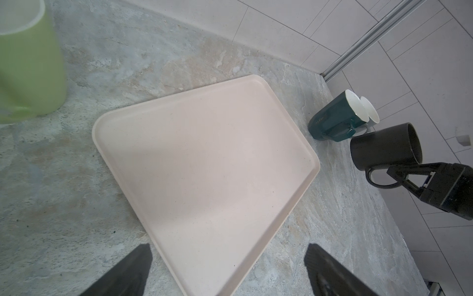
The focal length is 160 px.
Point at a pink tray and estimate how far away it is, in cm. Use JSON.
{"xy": [209, 155], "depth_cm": 27.6}
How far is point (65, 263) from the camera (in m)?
0.160
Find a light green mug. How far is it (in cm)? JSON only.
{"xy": [33, 86], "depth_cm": 15.4}
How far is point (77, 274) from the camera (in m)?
0.160
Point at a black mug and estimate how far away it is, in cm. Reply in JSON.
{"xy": [388, 147], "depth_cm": 32.9}
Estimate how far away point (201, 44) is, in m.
0.378
